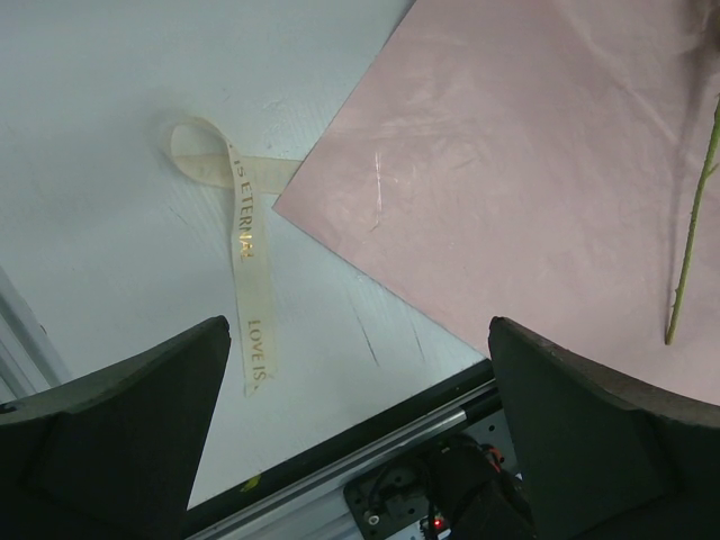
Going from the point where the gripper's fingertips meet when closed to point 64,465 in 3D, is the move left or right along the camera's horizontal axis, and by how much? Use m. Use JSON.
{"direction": "left", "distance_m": 0.045}

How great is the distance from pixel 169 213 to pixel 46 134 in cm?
8.5

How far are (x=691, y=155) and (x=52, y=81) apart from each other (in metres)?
0.523

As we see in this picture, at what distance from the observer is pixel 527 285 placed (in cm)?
39.7

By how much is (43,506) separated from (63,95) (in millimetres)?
290

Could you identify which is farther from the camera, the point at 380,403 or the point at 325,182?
the point at 380,403

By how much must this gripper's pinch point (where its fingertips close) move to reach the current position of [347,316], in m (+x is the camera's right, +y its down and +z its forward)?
(-0.011, 0.015, 0.208)

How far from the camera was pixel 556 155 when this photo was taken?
1.229ft

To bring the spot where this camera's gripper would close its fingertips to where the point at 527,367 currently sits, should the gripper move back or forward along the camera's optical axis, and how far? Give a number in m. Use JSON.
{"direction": "back", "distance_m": 0.035}

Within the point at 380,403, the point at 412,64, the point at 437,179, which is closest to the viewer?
the point at 412,64

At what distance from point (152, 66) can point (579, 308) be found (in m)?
0.405

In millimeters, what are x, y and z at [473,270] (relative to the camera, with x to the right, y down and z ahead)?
(94, -6, 378)

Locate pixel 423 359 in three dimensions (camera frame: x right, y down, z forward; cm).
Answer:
(5.3, 7.2, 38.5)

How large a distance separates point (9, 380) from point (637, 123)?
1.767ft

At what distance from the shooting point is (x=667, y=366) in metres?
0.469

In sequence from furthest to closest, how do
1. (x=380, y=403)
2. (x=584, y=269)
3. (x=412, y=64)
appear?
(x=584, y=269) → (x=380, y=403) → (x=412, y=64)

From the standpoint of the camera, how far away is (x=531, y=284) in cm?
39.8

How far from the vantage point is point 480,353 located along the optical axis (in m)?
0.401

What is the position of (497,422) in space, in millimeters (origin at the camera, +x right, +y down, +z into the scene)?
(129, 139, 421)

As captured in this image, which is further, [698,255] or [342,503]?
[698,255]

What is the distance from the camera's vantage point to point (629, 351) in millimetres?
449

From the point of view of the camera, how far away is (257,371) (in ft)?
1.139

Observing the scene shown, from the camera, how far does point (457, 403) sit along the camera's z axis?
41.2cm

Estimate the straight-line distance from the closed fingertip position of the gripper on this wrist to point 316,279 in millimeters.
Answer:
197

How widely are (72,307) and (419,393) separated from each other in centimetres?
27.9

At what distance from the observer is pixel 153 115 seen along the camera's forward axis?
0.944ft
